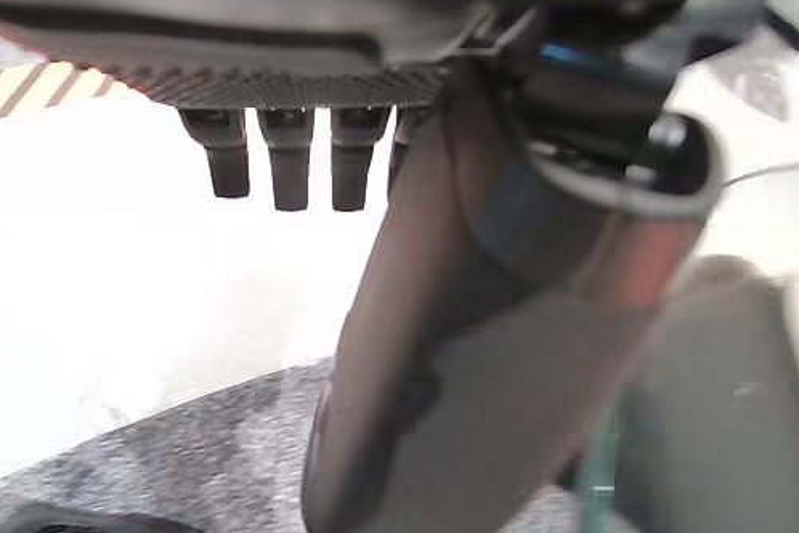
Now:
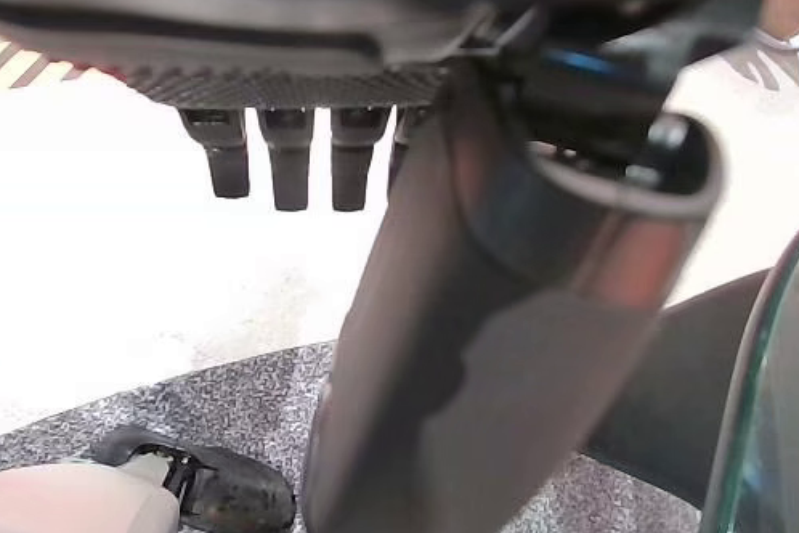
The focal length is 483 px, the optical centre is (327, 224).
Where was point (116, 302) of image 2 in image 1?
[11, 369]
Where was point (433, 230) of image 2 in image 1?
on the gripper
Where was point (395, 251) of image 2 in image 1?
on the gripper
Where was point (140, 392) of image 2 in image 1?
[43, 465]
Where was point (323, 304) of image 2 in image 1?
[242, 340]
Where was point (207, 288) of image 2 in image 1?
[114, 339]
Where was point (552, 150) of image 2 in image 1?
on the gripper
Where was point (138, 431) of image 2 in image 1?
[42, 509]
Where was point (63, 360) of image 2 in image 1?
out of view
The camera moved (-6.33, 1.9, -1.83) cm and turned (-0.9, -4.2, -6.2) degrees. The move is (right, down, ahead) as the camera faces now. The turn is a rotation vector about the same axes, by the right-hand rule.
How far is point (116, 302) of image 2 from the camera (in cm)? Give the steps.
Same point in image 1: (11, 369)
Lens distortion: small
Without the rotation = (11, 369) rotated by (0.9, 4.2, 6.2) degrees = (48, 323)
Disparity in x = 48 - 116 = -68 px
Pixels from centre = 48 - 327 = -279 px
Depth = (focal length × move right - pixels from centre × move ahead) / disparity = (483 × (-6.33) - (-279) × (-1.83)) / (-68) = (-3057.39 - 510.57) / (-68) = -3567.96 / (-68) = 52.5 cm
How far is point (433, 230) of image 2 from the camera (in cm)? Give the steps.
Same point in image 1: it moves with the camera, so can't triangulate
Depth ≈ 5.7 cm
